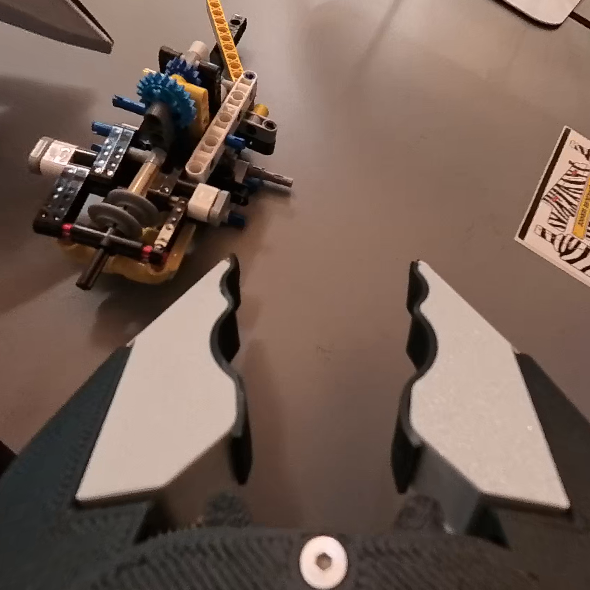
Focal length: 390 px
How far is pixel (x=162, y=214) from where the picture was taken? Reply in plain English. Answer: Pixel (x=162, y=214) appears at a camera distance of 155 mm.
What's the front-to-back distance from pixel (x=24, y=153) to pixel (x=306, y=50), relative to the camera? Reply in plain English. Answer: Compared with pixel (x=24, y=153), pixel (x=306, y=50) is farther from the lens by 81 mm.
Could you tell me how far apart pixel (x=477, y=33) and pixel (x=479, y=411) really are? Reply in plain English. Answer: The distance of pixel (x=477, y=33) from pixel (x=479, y=411) is about 390 mm.
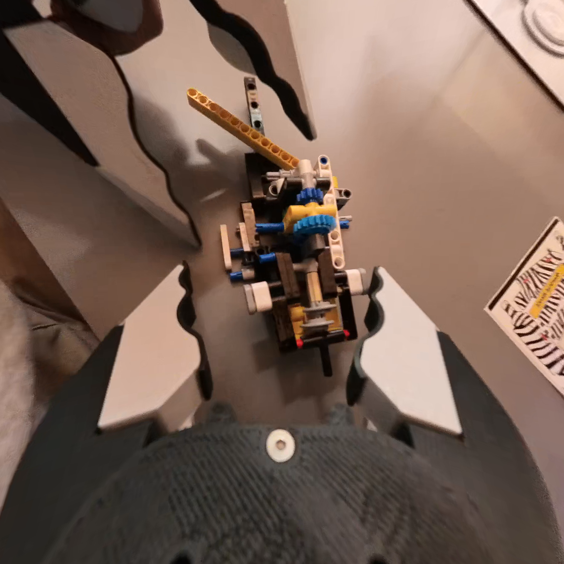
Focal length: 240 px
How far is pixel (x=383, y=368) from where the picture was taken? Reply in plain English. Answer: Pixel (x=383, y=368) appears at a camera distance of 71 mm.
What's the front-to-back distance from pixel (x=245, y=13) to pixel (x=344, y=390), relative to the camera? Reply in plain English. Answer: Compared with pixel (x=245, y=13), pixel (x=344, y=390) is farther from the lens by 58 mm.
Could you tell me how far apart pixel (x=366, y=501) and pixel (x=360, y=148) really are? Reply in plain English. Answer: The distance of pixel (x=366, y=501) from pixel (x=360, y=148) is about 232 mm.
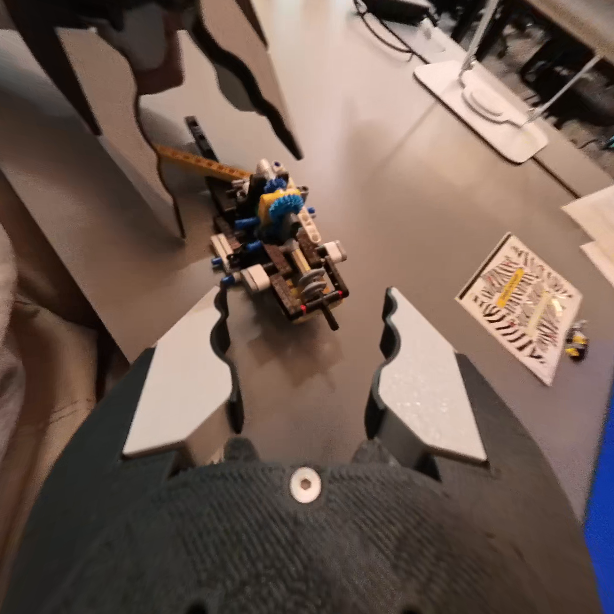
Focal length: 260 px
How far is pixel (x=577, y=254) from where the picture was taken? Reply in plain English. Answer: Pixel (x=577, y=254) appears at a camera distance of 324 mm.
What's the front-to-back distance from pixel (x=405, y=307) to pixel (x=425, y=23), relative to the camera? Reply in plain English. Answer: Compared with pixel (x=405, y=307), pixel (x=425, y=23) is farther from the lens by 415 mm.
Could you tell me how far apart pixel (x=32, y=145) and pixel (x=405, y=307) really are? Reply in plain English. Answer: The distance of pixel (x=32, y=145) from pixel (x=405, y=307) is about 272 mm.
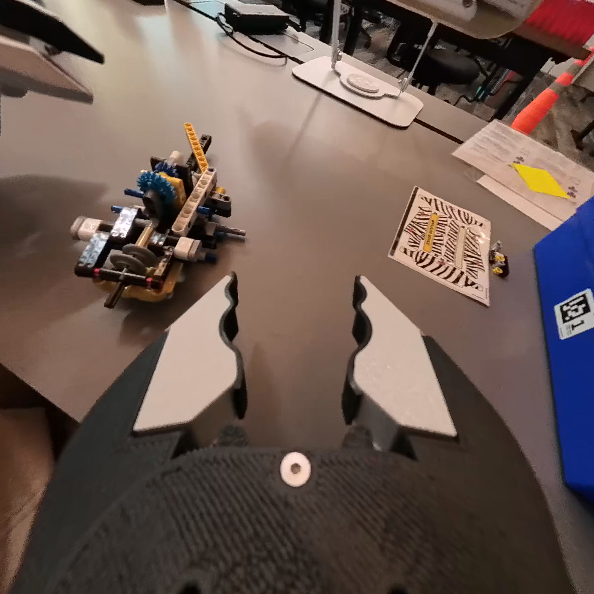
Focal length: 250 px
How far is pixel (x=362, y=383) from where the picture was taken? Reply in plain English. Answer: Pixel (x=362, y=383) appears at a camera distance of 72 mm.
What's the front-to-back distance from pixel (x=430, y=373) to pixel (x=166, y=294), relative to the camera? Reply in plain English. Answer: Compared with pixel (x=430, y=373), pixel (x=166, y=294) is farther from the lens by 83 mm.
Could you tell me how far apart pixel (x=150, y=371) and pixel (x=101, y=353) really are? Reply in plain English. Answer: The distance of pixel (x=150, y=371) from pixel (x=101, y=353) is about 105 mm.
